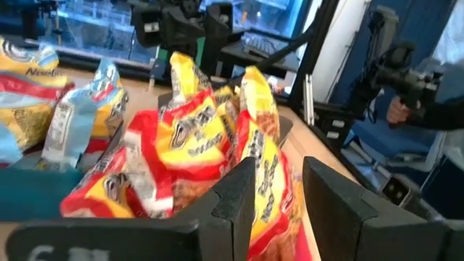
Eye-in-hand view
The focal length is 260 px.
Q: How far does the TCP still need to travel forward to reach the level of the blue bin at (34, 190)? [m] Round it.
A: about 0.09 m
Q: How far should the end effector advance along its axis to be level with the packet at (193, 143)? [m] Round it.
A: about 0.09 m
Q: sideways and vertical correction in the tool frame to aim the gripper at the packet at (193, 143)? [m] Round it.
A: left 0.06 m; down 0.03 m
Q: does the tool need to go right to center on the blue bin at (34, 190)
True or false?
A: false
